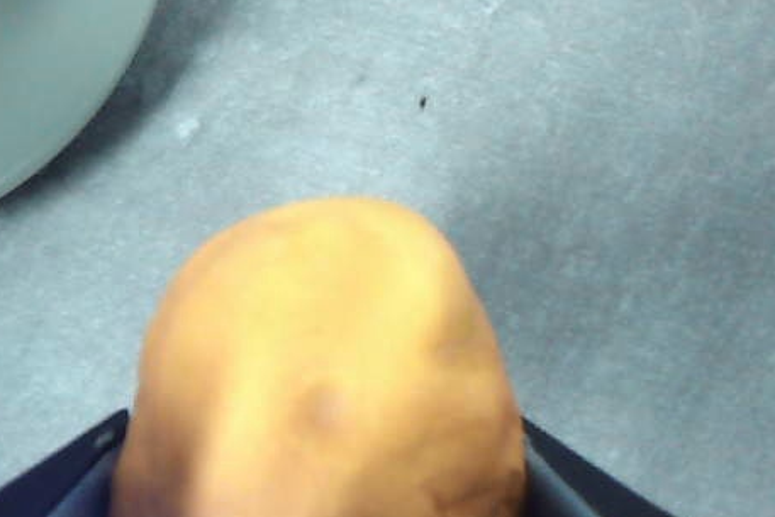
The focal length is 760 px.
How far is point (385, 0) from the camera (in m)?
0.285
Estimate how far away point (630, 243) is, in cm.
26.4
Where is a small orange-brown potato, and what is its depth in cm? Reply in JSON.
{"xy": [323, 461], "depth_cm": 8.6}
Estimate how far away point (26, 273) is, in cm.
27.5
